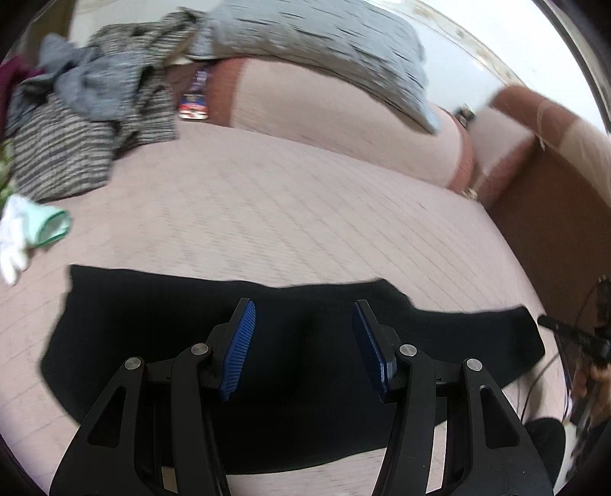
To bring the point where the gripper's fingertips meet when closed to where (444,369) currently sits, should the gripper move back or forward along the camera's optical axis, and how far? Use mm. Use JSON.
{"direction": "back", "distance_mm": 63}

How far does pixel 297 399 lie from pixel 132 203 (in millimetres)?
270

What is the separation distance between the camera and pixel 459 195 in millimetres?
602

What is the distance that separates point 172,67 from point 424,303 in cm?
64.9

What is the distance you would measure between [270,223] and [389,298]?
15.5cm

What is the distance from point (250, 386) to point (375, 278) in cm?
17.8

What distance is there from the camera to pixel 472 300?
276 mm

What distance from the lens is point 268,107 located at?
0.459m

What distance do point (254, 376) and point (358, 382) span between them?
76 millimetres

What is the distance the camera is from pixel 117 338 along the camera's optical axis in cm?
11.1

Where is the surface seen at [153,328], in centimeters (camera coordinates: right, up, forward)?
(-9.8, -5.2, 12.6)

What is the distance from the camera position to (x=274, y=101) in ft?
1.483

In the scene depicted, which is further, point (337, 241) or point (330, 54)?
point (330, 54)

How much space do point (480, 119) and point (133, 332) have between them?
1067mm

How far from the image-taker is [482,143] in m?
0.568

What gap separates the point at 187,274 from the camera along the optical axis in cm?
19.2

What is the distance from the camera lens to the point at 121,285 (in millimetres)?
129

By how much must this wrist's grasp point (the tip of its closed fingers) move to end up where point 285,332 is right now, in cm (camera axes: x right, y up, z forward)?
(-1.2, -2.4, 2.9)

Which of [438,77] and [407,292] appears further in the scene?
[438,77]

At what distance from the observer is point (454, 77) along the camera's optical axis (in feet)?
1.830

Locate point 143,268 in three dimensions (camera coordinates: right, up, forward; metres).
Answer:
(-0.146, -0.016, 0.179)

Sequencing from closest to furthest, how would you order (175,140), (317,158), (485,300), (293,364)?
1. (293,364)
2. (485,300)
3. (175,140)
4. (317,158)

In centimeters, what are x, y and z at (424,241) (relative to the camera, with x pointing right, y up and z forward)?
(19.3, 1.3, 33.8)

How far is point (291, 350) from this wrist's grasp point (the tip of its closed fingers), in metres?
0.042

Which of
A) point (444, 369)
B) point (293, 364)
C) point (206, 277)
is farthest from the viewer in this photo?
point (206, 277)

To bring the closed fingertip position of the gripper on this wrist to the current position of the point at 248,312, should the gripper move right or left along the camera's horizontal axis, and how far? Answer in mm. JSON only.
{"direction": "left", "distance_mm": 26}
